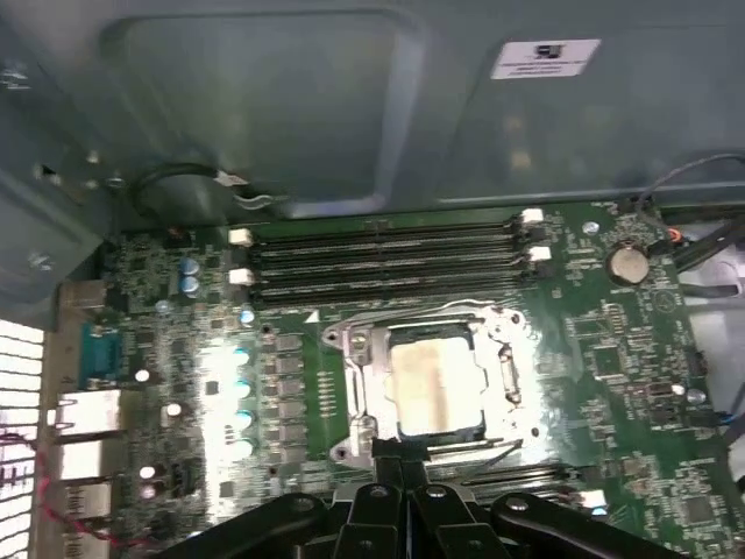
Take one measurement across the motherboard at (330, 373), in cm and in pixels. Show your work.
True size ≈ 31.1 cm
Edge pixels: (73, 368), (704, 381)
Apparent size = √((704 - 73)² + (381 - 368)²) = 631 px
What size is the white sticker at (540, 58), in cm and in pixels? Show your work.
True size ≈ 3.1 cm
Edge pixels: (498, 60), (591, 56)
Apparent size = √((591 - 498)² + (60 - 56)²) = 93 px
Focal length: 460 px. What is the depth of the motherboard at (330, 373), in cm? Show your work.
Distance from the camera = focal length · true size / apparent size = 460 · 31.1 / 631 = 22.7 cm
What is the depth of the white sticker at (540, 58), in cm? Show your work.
Distance from the camera = focal length · true size / apparent size = 460 · 3.1 / 93 = 15.3 cm
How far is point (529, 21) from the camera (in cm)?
13.3
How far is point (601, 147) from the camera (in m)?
0.21
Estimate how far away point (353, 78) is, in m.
0.15
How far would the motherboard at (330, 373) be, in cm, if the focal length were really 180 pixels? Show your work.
Distance from the camera = focal length · true size / apparent size = 180 · 31.1 / 631 = 8.9 cm
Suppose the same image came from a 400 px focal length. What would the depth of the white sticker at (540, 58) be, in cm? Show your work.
Distance from the camera = focal length · true size / apparent size = 400 · 3.1 / 93 = 13.3 cm
